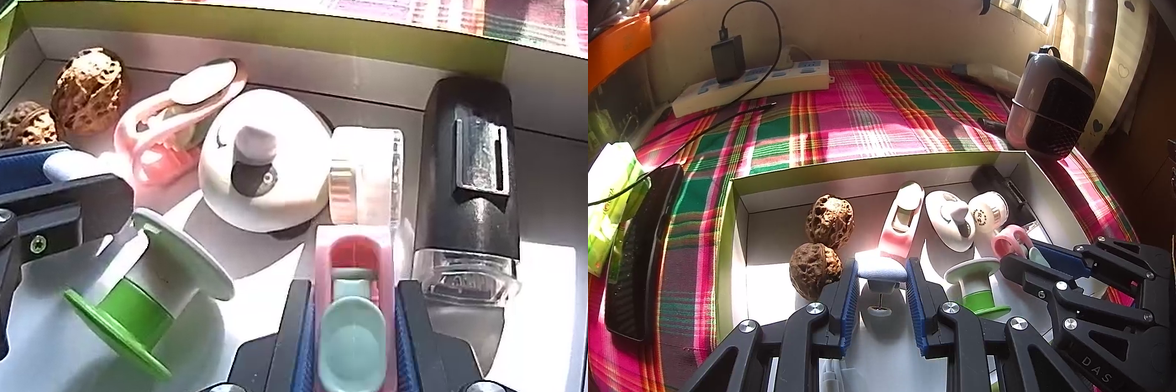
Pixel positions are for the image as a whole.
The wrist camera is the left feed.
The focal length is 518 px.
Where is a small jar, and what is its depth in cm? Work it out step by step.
Position in the image: (365, 175)
Edge pixels: (331, 175), (402, 178)
Size in pixels = √((402 - 331)² + (178 - 175)²) = 71 px
Real size ≈ 1.8 cm
Distance from the camera = focal length · real size / size in pixels = 518 · 1.8 / 71 = 13.1 cm
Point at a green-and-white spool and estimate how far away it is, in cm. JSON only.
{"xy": [147, 284], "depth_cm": 11.3}
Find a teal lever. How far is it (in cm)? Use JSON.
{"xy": [353, 352], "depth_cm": 10.2}
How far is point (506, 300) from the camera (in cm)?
12.9
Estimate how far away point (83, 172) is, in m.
0.139
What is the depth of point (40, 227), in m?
0.112
